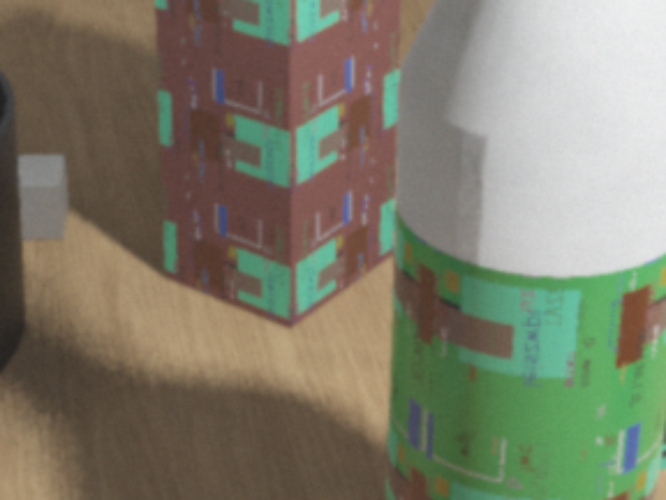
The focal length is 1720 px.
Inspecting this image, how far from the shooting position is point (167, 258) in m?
0.706

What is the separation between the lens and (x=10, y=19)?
953mm

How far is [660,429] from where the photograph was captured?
1.555ft

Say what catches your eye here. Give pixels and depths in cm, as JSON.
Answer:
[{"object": "block", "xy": [42, 197], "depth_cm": 72.7}, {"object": "box", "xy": [278, 28], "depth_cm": 61.9}]

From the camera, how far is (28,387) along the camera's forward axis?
642mm

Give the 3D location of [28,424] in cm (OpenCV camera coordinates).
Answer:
(-11.1, 6.4, 62.2)

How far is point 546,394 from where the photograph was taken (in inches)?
17.46

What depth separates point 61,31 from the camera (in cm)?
93.9

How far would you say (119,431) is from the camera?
620 mm

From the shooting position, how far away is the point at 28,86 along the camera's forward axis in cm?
87.6
